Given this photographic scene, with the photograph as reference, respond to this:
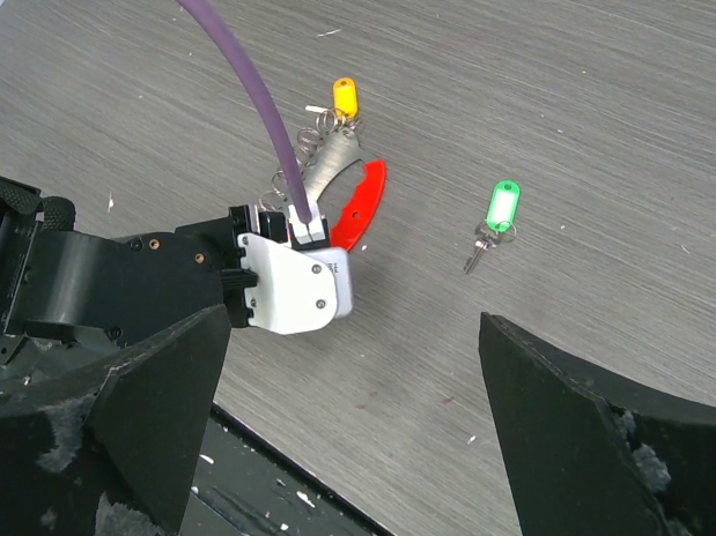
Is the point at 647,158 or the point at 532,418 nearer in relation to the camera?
the point at 532,418

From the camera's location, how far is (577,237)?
38.1cm

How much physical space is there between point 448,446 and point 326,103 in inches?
13.33

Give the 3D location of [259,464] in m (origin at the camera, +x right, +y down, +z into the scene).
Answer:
(-0.084, 0.168, 0.385)

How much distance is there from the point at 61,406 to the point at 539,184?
1.308ft

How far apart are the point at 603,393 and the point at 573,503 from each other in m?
0.023

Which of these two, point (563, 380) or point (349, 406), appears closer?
point (563, 380)

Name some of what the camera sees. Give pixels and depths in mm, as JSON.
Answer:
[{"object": "green key", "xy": [497, 206], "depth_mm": 395}]

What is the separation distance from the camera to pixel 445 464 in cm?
36.0

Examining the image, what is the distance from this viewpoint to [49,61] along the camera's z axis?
535 mm

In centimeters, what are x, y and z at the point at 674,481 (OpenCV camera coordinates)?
(4.2, 2.8, 5.9)

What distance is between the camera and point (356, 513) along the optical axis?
1.201 ft

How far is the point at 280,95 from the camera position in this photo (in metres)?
0.466

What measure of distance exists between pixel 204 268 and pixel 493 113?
312mm

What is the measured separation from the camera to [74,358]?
1.429 feet

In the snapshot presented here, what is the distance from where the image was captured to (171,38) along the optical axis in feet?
1.670

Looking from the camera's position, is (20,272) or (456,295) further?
(456,295)

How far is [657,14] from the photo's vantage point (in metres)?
0.413
